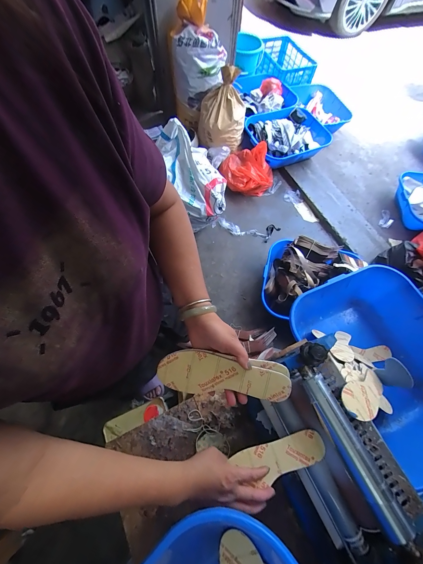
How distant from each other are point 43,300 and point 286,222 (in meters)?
1.703

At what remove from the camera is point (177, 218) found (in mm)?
393

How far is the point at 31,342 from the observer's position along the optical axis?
18.7cm

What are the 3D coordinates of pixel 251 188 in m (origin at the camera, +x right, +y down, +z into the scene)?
(0.298, -0.695, 1.704)

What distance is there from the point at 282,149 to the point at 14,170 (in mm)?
1949

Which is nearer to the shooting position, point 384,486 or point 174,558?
point 384,486

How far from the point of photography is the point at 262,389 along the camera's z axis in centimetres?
39.3

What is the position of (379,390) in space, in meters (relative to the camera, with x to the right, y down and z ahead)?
(0.415, 0.267, 0.567)

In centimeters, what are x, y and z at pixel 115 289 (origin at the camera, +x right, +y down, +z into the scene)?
(-9.8, 0.8, 23.5)

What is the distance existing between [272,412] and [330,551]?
25.2 cm

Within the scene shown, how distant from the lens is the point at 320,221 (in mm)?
1711

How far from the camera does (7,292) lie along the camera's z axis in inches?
6.64

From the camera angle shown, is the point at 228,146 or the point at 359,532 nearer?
the point at 359,532

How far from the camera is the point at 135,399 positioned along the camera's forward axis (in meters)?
1.192

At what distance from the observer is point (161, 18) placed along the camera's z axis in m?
1.536

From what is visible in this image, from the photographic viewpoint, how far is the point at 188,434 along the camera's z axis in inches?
22.46

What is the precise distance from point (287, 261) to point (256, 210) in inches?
25.33

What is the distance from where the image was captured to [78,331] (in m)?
0.217

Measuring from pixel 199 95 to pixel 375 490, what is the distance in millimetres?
2259

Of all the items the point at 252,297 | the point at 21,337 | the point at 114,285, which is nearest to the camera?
the point at 21,337

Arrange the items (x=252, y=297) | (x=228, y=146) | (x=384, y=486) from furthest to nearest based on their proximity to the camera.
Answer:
(x=228, y=146) > (x=252, y=297) > (x=384, y=486)

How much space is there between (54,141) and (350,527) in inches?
27.95

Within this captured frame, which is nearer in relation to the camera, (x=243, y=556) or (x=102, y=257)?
(x=102, y=257)
